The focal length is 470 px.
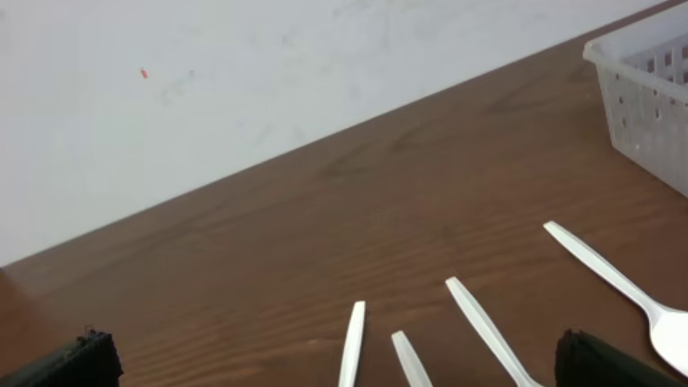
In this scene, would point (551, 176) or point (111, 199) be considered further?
point (111, 199)

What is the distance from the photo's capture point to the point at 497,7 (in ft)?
1.784

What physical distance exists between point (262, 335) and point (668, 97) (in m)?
0.314

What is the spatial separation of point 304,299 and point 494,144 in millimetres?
236

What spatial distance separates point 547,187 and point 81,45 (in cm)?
51.4

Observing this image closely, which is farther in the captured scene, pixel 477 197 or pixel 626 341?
pixel 477 197

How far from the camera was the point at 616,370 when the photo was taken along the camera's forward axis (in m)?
0.076

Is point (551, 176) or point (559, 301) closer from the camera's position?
point (559, 301)

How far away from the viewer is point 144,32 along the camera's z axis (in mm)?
522

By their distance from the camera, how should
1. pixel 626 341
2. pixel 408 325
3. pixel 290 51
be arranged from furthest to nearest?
1. pixel 290 51
2. pixel 408 325
3. pixel 626 341

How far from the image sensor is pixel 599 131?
41.0 centimetres

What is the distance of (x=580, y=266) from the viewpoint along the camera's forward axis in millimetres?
301

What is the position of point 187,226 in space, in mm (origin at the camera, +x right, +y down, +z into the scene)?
(-188, 40, 556)

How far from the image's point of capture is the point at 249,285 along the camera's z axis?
414 millimetres

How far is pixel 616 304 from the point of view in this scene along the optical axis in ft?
0.885

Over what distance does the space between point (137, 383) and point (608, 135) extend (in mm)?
438

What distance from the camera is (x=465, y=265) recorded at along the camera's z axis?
339mm

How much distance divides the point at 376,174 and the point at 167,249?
0.251 metres

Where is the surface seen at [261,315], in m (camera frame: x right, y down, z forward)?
(-0.067, 0.099, 0.376)

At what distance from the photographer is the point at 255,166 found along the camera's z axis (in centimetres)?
62.7

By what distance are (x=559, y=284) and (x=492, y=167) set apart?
152 mm

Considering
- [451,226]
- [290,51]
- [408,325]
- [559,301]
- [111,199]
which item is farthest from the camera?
[111,199]

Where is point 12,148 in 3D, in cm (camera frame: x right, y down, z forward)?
(-42.2, -5.7, 57.7)
